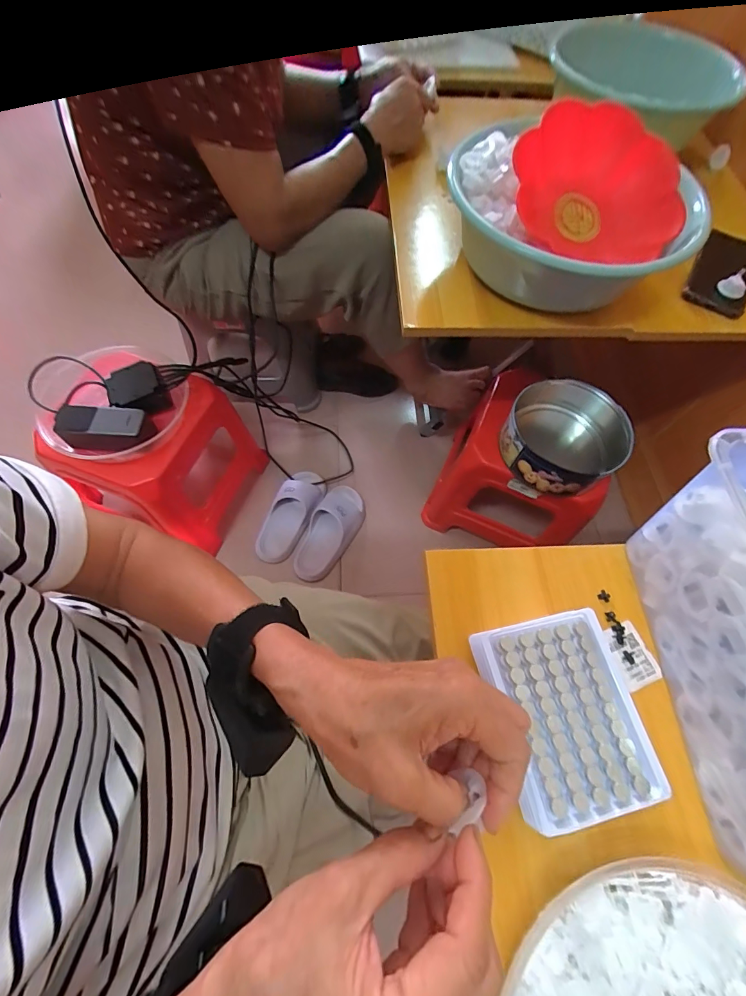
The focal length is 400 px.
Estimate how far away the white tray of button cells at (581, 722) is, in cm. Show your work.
Edge pixels: (533, 619), (601, 824)
Physical span parallel to the image plane ≈ 16.3 cm
Span in pixels = √((601 - 533)² + (824 - 619)²) = 216 px
Depth = focal length × physical span / span in pixels = 400 × 16.3 / 216 = 30.2 cm
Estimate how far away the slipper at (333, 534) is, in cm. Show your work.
Edge pixels: (356, 491), (298, 578)
Physical span parallel to the image plane ≈ 23.0 cm
Span in pixels = √((356 - 298)² + (578 - 491)²) = 105 px
Depth = focal length × physical span / span in pixels = 400 × 23.0 / 105 = 87.6 cm
